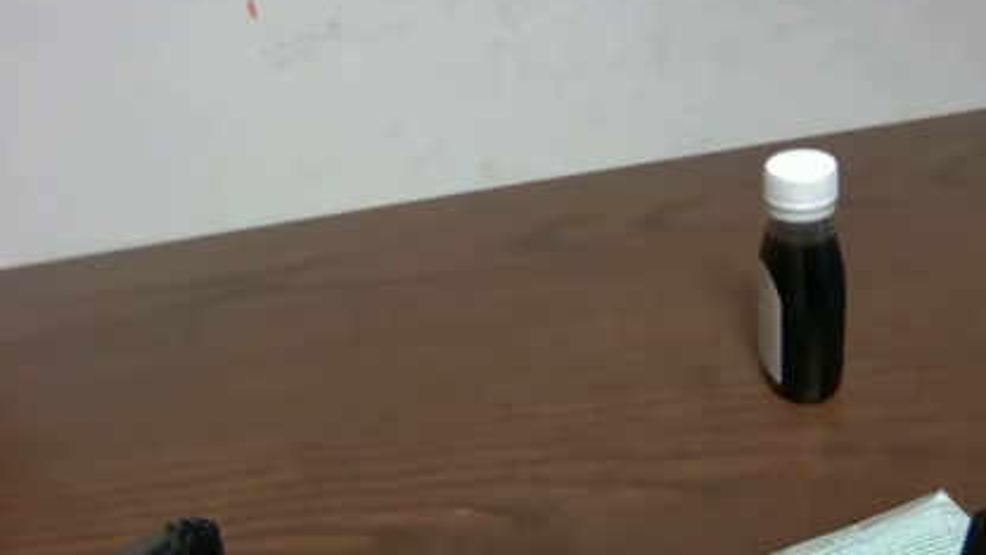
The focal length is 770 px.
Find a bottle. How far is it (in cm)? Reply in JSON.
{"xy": [802, 290], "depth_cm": 32.9}
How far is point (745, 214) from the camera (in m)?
0.52
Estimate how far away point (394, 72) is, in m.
0.57
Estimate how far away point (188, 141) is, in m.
0.59
